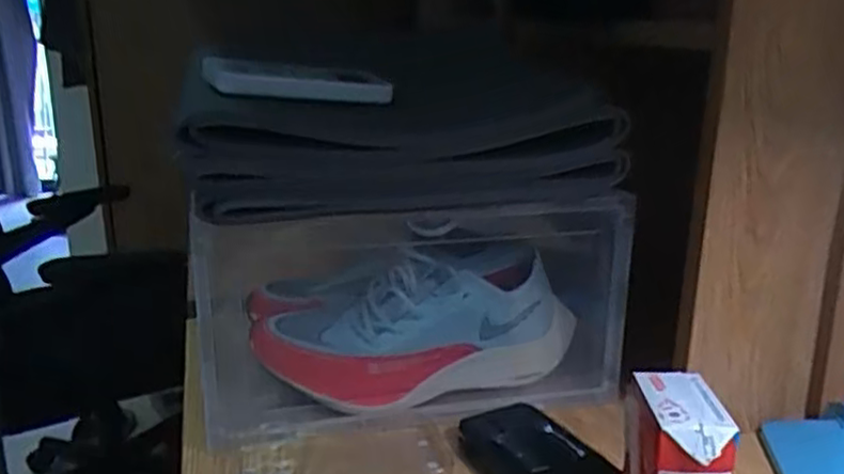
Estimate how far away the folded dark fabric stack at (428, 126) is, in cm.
52.3
